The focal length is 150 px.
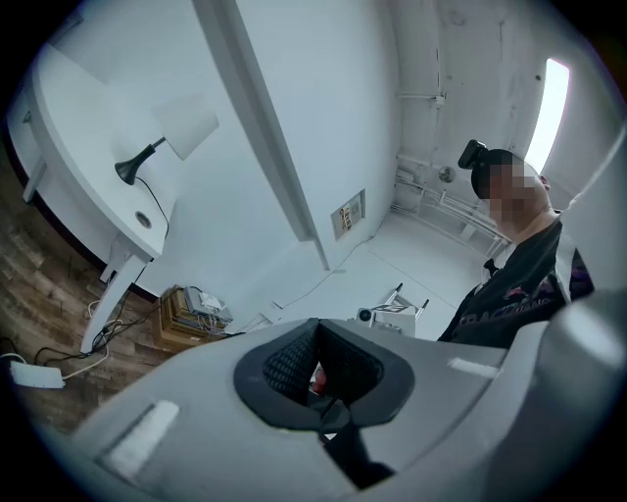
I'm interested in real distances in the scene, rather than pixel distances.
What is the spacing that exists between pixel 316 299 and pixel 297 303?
0.249m

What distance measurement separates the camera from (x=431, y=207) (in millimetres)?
1822

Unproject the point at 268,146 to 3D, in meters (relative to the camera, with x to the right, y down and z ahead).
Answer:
(-0.294, -0.643, 0.819)

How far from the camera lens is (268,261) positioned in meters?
1.353

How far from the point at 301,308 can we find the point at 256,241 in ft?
3.380

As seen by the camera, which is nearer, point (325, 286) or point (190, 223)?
point (190, 223)

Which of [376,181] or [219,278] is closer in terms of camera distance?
[219,278]

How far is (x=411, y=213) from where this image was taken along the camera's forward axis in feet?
7.063

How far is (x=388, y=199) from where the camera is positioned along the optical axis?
211.2cm

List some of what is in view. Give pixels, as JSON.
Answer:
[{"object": "lamp", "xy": [180, 132]}]

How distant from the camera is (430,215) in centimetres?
192.3

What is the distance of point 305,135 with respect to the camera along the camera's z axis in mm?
815

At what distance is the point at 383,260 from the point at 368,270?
0.276 m

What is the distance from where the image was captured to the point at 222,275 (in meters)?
1.082

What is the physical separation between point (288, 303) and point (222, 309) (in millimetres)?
860

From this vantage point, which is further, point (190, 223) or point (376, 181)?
point (376, 181)

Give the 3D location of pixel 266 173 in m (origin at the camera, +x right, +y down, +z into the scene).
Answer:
(-0.323, -0.501, 0.914)

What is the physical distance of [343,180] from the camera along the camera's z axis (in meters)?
1.265
